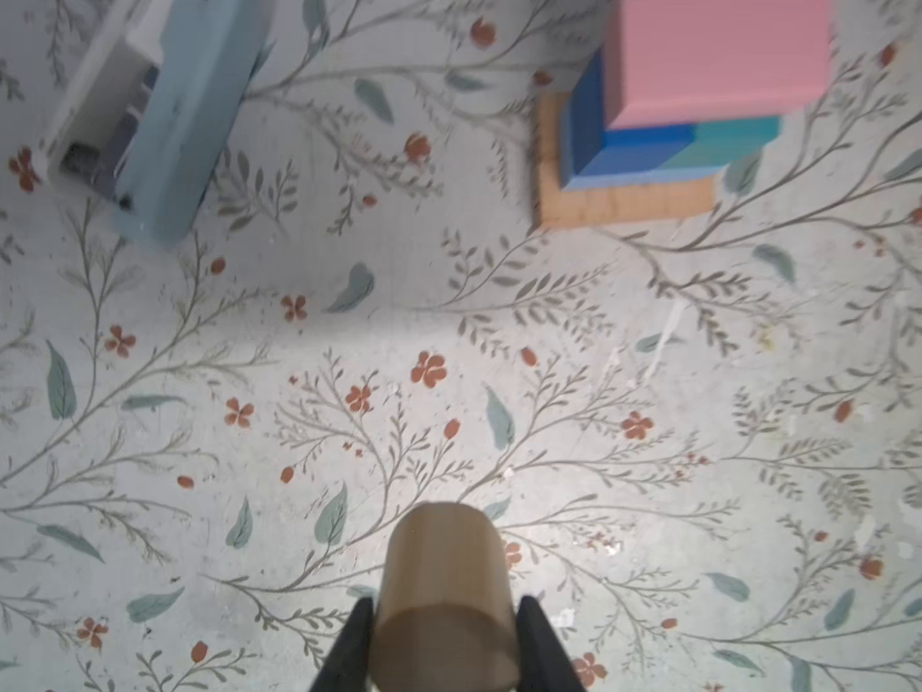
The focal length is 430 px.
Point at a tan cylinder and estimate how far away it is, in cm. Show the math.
Pixel: (445, 660)
Edges: (377, 611), (513, 611)
Size in the image = 513 - 377 = 136 px
True size: about 2.7 cm
Depth = focal length * true size / size in the image = 430 * 2.7 / 136 = 8.5 cm
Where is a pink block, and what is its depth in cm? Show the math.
Pixel: (710, 56)
Edges: (604, 59), (829, 59)
Size in the image = 829 - 604 = 225 px
True size: about 6.3 cm
Depth = focal length * true size / size in the image = 430 * 6.3 / 225 = 12.0 cm
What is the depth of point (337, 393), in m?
0.207
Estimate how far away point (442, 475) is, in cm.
21.3
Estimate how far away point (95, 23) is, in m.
0.187
